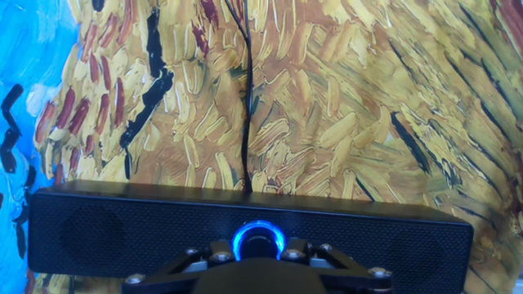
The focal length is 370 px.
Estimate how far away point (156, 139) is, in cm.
30.5
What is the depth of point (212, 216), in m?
0.257
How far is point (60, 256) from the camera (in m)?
0.251
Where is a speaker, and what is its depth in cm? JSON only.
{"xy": [111, 229], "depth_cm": 25.2}
